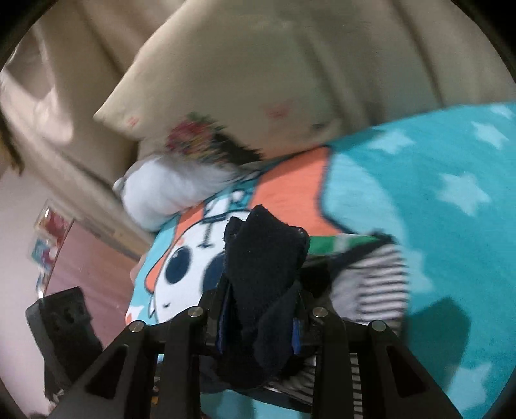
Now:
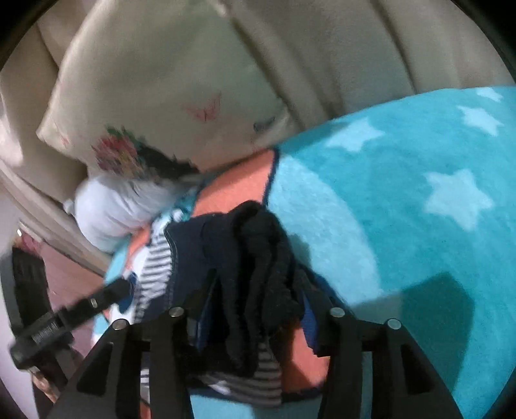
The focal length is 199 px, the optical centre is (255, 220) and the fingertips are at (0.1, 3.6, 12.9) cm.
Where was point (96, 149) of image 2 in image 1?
[171, 131]
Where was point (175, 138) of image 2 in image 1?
[251, 128]
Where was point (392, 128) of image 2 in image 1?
[418, 138]
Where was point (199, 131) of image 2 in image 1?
[270, 126]
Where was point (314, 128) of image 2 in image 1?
[359, 132]
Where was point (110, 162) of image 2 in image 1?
[180, 144]
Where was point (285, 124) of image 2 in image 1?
[337, 127]
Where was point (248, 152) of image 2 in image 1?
[306, 147]
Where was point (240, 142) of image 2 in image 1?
[301, 138]
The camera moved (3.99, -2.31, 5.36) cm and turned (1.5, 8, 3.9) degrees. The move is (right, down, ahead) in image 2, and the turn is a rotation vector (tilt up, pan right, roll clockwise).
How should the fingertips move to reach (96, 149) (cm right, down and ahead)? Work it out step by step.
In image 1: (171, 131)
Lens distortion: too large to triangulate
Estimated depth ≈ 18.4 cm
Right of the camera ≈ -20.8 cm
Down from the camera ≈ -9.3 cm
From the fingertips = (right, down, depth) - fingertips = (-20.8, -9.3, 18.4) - (0.1, 3.6, 12.9) = (-20.9, -12.9, 5.5) cm
Between the fingers? no
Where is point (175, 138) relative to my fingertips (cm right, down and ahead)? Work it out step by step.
In image 1: (251, 128)
Lens distortion: too large to triangulate
Estimated depth ≈ 19.2 cm
Right of the camera ≈ -8.8 cm
Down from the camera ≈ -9.0 cm
From the fingertips = (right, down, depth) - fingertips = (-8.8, -9.0, 19.2) - (0.1, 3.6, 12.9) = (-8.9, -12.6, 6.3) cm
Between the fingers? no
